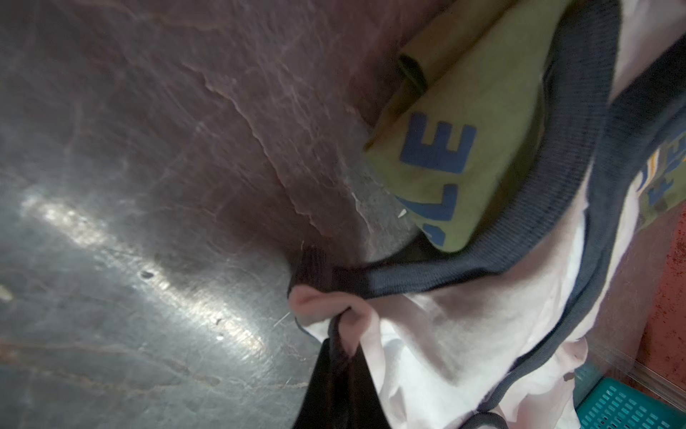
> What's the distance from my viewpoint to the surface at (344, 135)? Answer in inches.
3.8
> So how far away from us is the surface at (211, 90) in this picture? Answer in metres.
0.075
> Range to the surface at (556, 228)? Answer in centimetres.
9.1
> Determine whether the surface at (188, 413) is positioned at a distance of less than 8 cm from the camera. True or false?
False.
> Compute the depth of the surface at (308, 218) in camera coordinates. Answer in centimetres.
10.3
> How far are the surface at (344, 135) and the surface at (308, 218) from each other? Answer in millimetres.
35
